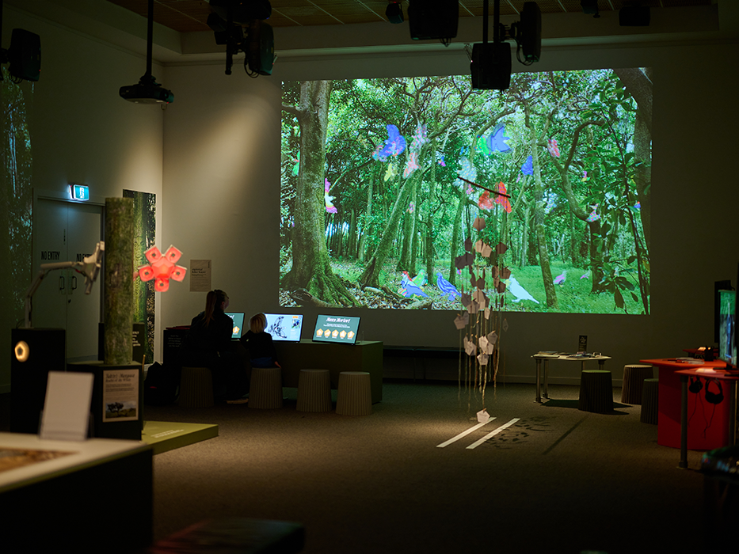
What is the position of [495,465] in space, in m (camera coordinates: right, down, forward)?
(0.93, 1.40, 5.88)

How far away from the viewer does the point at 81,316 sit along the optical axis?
34.4 ft

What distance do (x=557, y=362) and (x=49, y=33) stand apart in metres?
7.78

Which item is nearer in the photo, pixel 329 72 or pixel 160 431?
pixel 160 431

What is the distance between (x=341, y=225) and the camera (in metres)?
11.4

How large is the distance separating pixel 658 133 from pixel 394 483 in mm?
7038

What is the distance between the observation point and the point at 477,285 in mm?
7275

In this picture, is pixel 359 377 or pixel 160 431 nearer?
pixel 160 431

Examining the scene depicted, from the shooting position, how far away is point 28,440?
3.00m

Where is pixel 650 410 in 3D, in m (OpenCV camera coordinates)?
(2.80, 1.33, 7.91)

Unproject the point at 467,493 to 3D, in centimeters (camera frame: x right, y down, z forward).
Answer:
(63, 138, 505)

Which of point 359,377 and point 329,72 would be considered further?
point 329,72

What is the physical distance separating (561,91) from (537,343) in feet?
11.2

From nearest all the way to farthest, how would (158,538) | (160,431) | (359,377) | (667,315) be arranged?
1. (158,538)
2. (160,431)
3. (359,377)
4. (667,315)

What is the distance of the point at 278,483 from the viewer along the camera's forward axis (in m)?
5.22

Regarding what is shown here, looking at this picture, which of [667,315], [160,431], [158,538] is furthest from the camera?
[667,315]

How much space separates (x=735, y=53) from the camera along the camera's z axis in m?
10.1

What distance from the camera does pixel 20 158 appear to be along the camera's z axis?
936cm

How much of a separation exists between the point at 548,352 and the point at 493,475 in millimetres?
4475

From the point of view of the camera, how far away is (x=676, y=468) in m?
5.83

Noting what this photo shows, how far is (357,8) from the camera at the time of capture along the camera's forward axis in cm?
1044

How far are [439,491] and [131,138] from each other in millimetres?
8176

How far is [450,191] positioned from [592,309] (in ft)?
8.14
